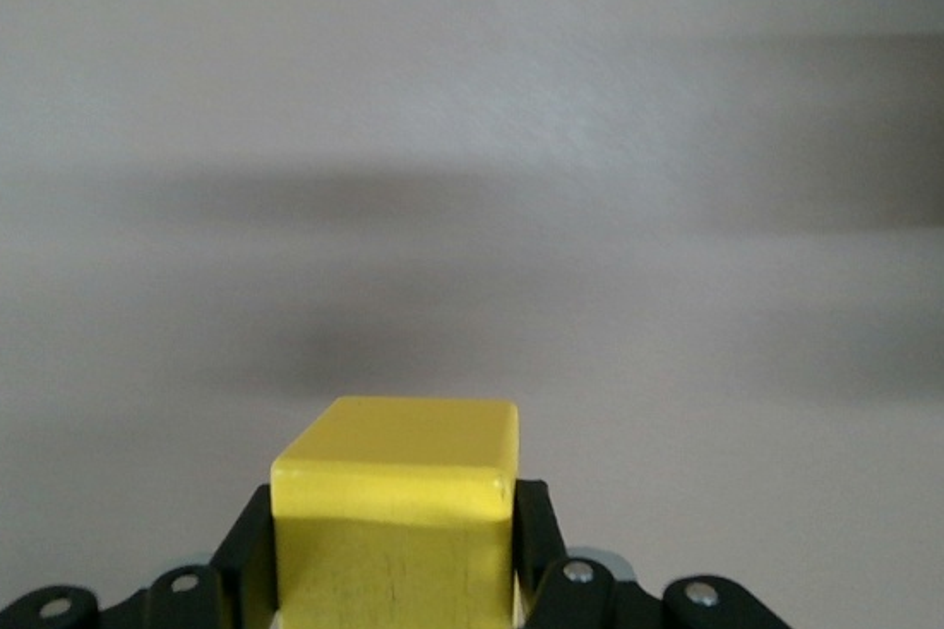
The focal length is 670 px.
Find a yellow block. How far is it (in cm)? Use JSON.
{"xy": [393, 494], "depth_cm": 13.6}
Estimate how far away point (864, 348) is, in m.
0.36
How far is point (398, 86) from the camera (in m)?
0.34
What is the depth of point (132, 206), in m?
0.35
